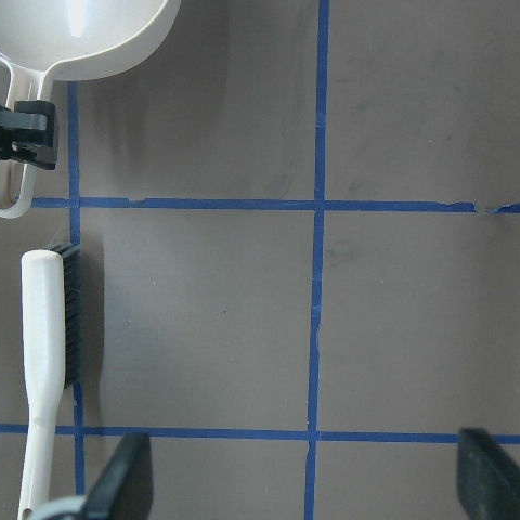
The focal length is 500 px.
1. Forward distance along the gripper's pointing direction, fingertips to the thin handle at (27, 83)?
approx. 252 mm
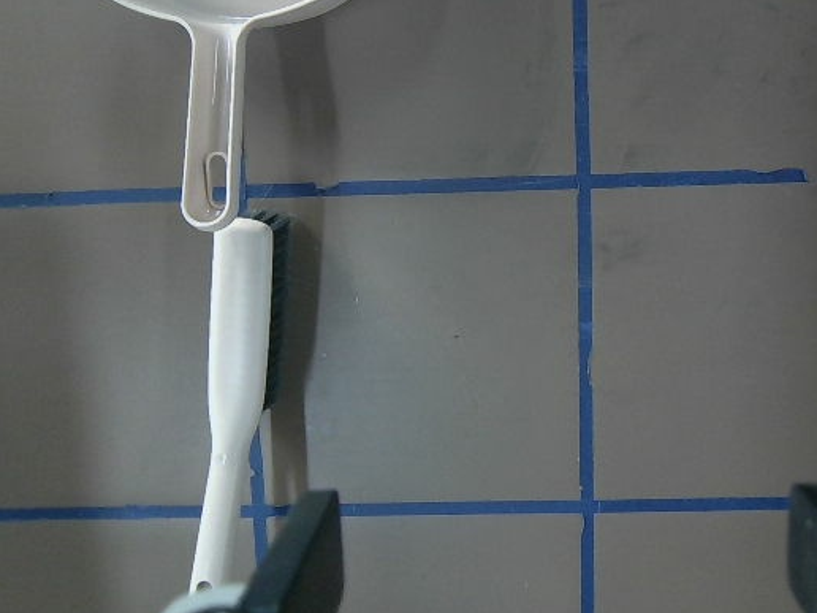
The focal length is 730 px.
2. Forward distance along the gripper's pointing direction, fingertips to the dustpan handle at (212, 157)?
approx. 310 mm
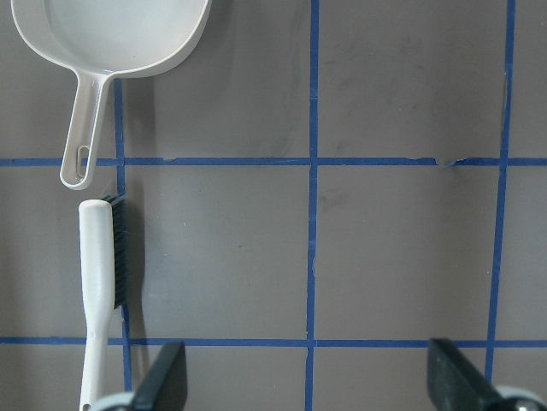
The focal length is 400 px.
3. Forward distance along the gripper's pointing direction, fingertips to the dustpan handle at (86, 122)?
approx. 303 mm
